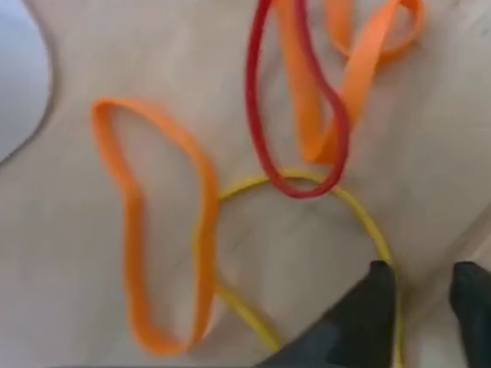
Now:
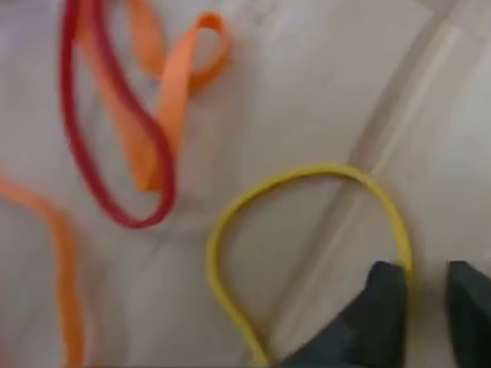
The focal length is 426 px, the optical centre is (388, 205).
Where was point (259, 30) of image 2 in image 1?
[453, 16]
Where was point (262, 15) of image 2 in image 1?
[460, 0]
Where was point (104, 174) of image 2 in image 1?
[270, 135]
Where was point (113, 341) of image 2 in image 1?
[249, 292]
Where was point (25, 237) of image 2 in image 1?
[188, 180]
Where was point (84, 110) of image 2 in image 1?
[263, 69]
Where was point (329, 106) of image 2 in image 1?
out of view
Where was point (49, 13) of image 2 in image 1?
out of view
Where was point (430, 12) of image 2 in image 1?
out of view
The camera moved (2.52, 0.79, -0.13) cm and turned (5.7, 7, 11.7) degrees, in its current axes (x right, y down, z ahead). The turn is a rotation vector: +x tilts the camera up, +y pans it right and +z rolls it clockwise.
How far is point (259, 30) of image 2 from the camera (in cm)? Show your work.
In image 1: (453, 16)
Lens distortion: small
Without the rotation = (453, 16) rotated by (-5.7, -7, -11.7) degrees = (366, 62)
Parallax in x = 366 − 259 = 107 px
Pixels from centre = 366 − 388 = -22 px
Depth = (focal length × move right − pixels from centre × move ahead) / parallax = (426 × 2.52 − (-22) × (-0.13)) / 107 = (1073.52 − 2.86) / 107 = 1070.66 / 107 = 10.0 cm
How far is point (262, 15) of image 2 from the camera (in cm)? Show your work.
In image 1: (460, 0)
Lens distortion: small
Without the rotation = (460, 0) rotated by (-5.7, -7, -11.7) degrees = (369, 46)
Parallax in x = 369 − 262 = 107 px
Pixels from centre = 369 − 388 = -19 px
Depth = (focal length × move right − pixels from centre × move ahead) / parallax = (426 × 2.52 − (-19) × (-0.13)) / 107 = (1073.52 − 2.47) / 107 = 1071.05 / 107 = 10.0 cm
